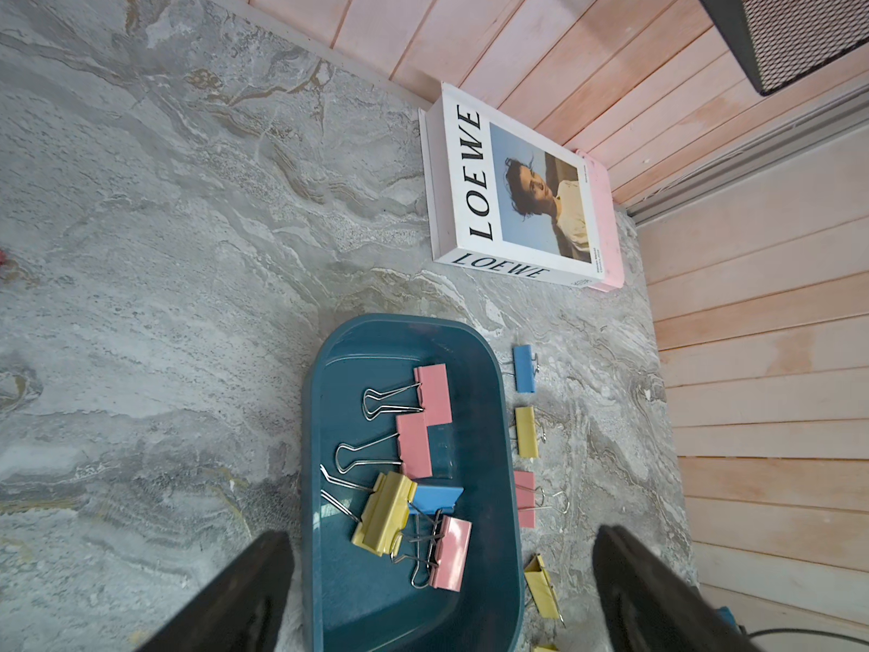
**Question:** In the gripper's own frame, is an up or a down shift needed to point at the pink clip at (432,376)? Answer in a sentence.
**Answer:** Move the gripper down.

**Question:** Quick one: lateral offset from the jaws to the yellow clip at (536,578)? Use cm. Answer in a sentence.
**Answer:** That's 9.4 cm right.

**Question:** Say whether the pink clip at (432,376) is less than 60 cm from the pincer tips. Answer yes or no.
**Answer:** Yes.

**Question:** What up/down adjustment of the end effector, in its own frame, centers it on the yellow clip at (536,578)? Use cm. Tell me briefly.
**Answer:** Looks like 27.9 cm down.

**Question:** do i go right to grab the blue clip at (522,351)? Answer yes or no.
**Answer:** Yes.

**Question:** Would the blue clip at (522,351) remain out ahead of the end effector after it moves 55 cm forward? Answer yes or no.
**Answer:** No.

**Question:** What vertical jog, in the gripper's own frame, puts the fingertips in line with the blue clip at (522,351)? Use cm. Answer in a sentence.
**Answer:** It's 11.7 cm down in the gripper's frame.

